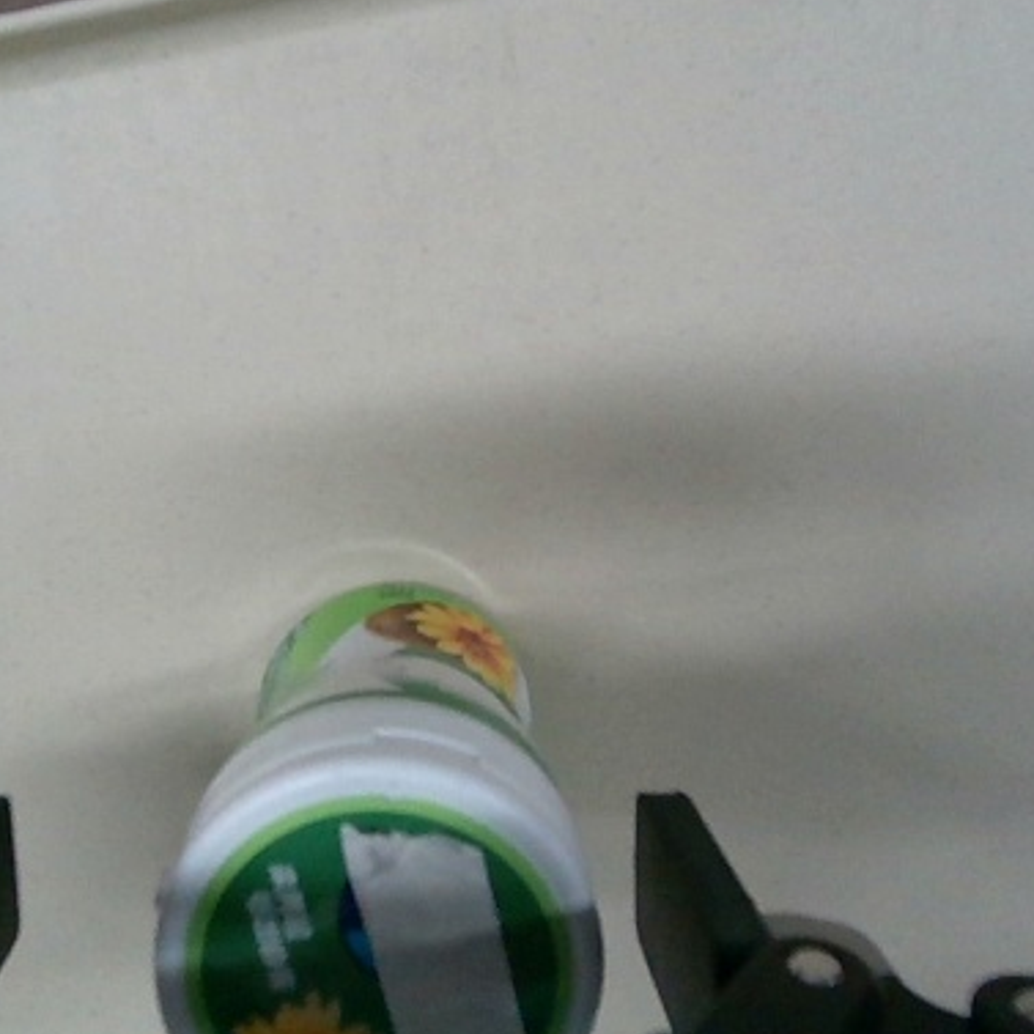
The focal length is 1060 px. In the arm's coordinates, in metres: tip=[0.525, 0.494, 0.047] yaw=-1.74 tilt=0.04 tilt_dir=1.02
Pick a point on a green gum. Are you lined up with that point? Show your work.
Green gum: at (379, 892)
Where the gripper would land: (330, 803)
Offset right in the picture ≈ 0.009 m
Offset up in the picture ≈ 0.005 m (measured in the arm's xy plane; from this camera angle, the point appears below the landing spot)
Picture right, in the arm's axes = (cos(yaw), sin(yaw)) = (cos(-1.74), sin(-1.74)) = (-0.168, -0.986)
Picture up, in the arm's axes = (-sin(yaw), cos(yaw)) = (0.986, -0.168)
Move = offset right × picture right + offset up × picture up = 0.009 × (-0.168, -0.986) + 0.005 × (0.986, -0.168) = (0.003, -0.010) m
Target = tip + move = (0.525, 0.494) + (0.003, -0.010) = (0.528, 0.484) m
Length of the move = √(0.003² + (-0.010)²) = 0.010 m
Lined up (within 0.02 m)? 0.010 < 0.02, so yes
